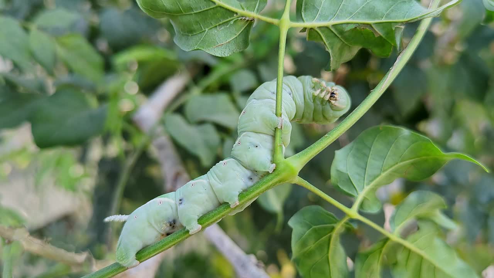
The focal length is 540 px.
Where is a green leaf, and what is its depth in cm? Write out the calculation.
Pixel: (386, 163)
Edges: (331, 176), (479, 163)
Size in the image = sqrt((479 - 331)**2 + (176 - 163)**2) = 149 px
True size ~ 4.7 cm
Depth = focal length * true size / size in the image = 540 * 4.7 / 149 = 17.0 cm
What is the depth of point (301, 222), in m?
0.169
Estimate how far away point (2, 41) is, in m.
0.226
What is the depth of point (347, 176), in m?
0.170
